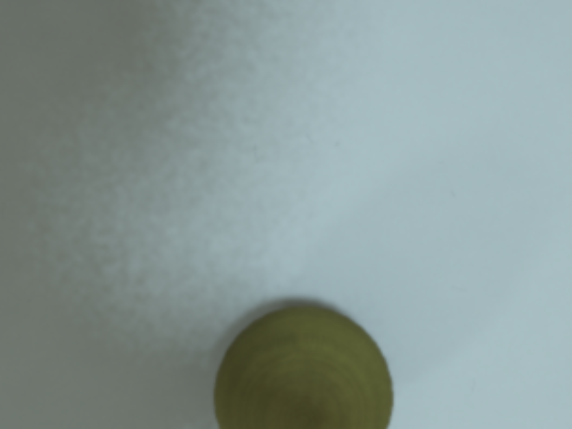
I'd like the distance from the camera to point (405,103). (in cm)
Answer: Approx. 38.8 cm
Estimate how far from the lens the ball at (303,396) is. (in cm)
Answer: Approx. 33.1 cm
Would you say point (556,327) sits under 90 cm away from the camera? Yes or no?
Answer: Yes
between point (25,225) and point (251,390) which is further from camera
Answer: Point (25,225)
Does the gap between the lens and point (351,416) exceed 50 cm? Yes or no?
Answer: No
